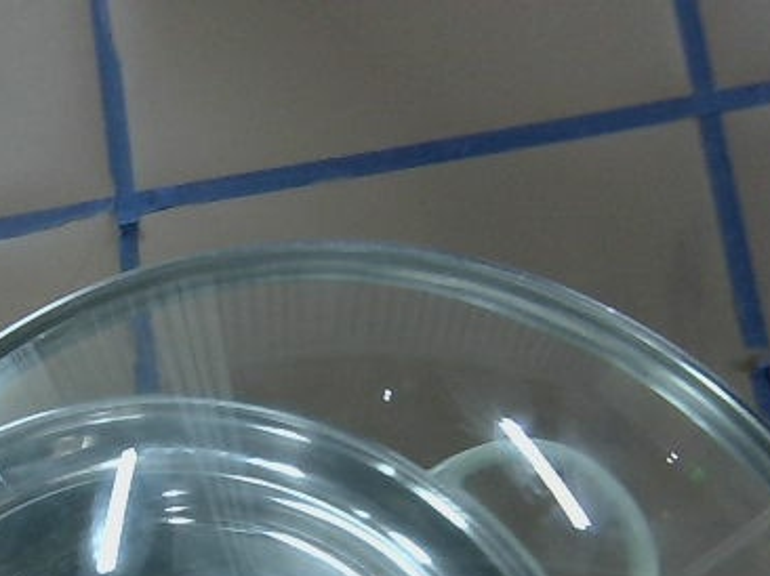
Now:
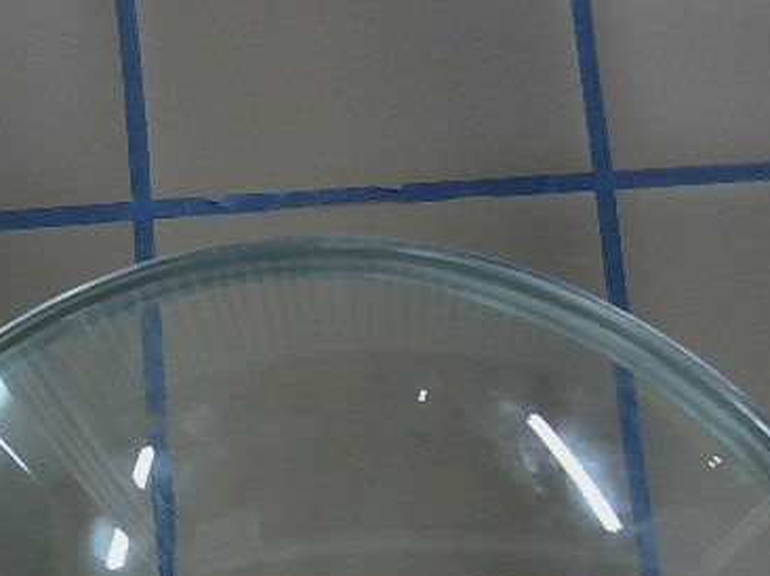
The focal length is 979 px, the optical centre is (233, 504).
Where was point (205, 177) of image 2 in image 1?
out of view
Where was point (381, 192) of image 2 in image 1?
out of view
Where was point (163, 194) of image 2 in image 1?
[729, 81]
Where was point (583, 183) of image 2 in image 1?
out of view
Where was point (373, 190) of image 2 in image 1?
out of view
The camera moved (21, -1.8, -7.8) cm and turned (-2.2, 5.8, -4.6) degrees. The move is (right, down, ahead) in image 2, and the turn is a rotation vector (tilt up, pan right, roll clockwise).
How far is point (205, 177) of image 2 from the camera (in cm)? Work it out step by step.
Same point in image 1: out of view, so can't triangulate
Depth ~ 48.8 cm
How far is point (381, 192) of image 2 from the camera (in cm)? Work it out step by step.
Same point in image 1: out of view, so can't triangulate
Depth ~ 49.1 cm
